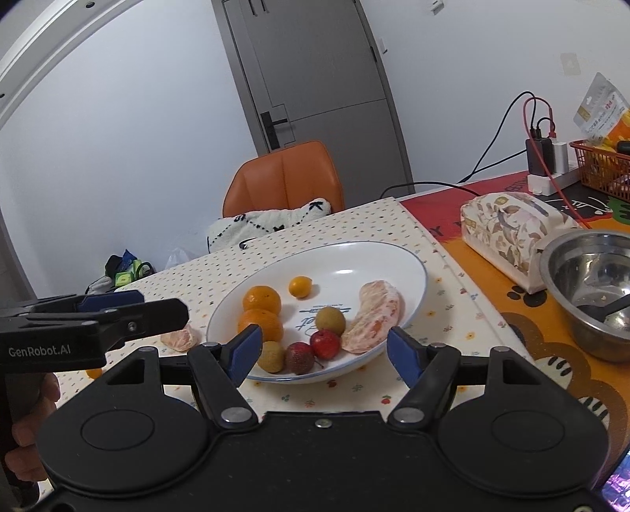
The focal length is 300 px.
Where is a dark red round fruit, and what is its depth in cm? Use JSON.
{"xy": [325, 342], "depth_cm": 22.1}
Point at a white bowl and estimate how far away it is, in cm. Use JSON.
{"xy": [338, 269], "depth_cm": 33.9}
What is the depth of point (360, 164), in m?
1.750
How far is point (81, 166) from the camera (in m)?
1.531
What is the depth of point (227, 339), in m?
0.257
